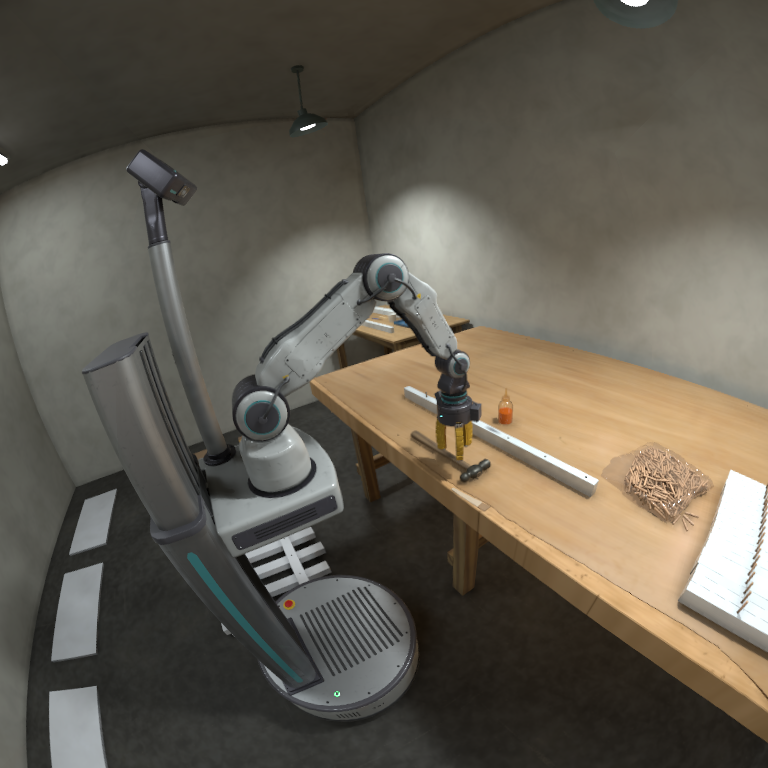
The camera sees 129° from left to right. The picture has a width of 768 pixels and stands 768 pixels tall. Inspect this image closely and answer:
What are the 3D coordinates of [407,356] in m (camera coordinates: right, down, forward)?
(0.122, -0.143, 1.773)

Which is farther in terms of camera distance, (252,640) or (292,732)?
(292,732)

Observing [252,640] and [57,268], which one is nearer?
[252,640]

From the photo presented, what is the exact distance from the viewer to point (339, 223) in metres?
2.94

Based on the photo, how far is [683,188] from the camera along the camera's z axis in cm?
87.0

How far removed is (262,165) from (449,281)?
1903mm

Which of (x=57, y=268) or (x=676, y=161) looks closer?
(x=676, y=161)

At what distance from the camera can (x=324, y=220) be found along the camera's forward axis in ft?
9.37

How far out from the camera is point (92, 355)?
6.886 ft

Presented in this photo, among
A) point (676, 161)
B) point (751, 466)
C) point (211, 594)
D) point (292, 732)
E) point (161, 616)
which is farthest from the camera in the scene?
point (161, 616)

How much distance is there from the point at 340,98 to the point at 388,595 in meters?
3.34

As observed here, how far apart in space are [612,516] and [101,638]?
2223mm

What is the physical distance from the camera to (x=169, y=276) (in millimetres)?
585

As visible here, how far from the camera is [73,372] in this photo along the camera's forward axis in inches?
79.78

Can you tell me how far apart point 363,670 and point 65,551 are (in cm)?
232.5

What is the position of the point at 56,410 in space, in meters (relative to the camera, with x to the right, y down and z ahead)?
(-2.835, 0.229, 1.987)

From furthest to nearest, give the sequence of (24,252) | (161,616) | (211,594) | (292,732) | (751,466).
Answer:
(24,252)
(161,616)
(292,732)
(751,466)
(211,594)

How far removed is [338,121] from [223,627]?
3873 millimetres

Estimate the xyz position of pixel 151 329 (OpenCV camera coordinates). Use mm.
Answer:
(-1915, -449, 2342)

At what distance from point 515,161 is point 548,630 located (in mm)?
2317

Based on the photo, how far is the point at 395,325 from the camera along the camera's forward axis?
7.981 ft

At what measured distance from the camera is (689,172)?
81.1cm

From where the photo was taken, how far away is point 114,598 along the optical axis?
3.980 ft
